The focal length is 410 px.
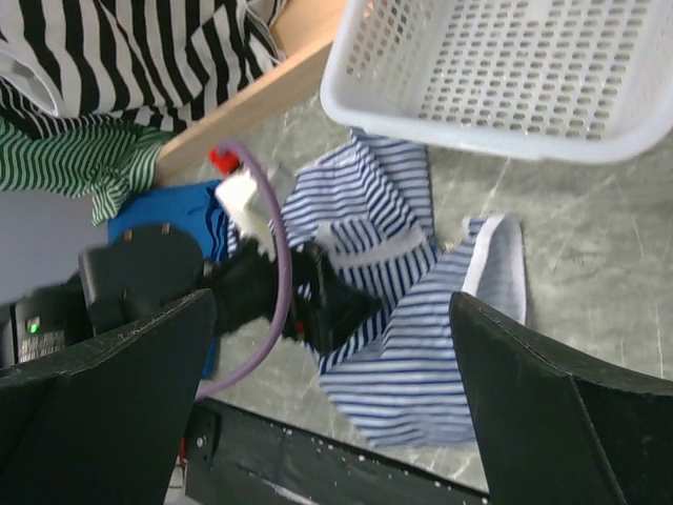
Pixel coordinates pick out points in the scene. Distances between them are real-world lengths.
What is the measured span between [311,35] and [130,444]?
54.2 cm

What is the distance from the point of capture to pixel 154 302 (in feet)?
0.772

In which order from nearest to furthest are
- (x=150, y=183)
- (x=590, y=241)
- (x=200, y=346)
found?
(x=200, y=346)
(x=590, y=241)
(x=150, y=183)

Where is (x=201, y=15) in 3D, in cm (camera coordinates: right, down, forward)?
(-20.3, -33.3, 57.9)

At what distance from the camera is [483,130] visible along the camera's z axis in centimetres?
28.3

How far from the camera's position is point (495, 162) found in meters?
0.380

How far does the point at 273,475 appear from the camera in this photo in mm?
468

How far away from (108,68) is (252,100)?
0.536ft

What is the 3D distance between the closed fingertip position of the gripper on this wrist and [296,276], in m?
0.185

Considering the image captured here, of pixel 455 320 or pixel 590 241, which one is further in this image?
pixel 590 241

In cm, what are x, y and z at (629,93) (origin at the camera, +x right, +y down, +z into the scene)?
(22.2, -12.3, 31.8)

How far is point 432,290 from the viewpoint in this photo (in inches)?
14.43

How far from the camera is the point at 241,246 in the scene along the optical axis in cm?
33.2

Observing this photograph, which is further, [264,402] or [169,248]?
[264,402]

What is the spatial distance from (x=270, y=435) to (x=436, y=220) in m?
0.311

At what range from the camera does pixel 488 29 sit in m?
0.393

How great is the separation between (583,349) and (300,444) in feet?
0.998

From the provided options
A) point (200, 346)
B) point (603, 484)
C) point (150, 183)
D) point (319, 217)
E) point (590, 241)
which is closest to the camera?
point (603, 484)

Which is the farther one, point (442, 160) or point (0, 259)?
point (0, 259)

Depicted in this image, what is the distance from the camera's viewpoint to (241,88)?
57.9 cm

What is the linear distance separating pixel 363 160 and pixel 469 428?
28.2 centimetres

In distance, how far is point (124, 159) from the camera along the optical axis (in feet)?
2.102

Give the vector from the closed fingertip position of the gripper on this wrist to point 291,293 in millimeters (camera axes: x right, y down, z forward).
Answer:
(-37, 16, 184)

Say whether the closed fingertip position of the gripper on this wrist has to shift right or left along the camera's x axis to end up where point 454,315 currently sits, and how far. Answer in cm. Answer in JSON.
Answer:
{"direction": "right", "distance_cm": 4.4}

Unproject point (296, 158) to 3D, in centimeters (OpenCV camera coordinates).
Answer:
(-6.1, -11.6, 52.2)

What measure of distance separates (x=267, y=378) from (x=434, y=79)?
1.266 feet

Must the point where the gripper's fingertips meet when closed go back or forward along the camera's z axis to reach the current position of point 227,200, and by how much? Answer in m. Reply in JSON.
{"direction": "forward", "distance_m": 0.154}
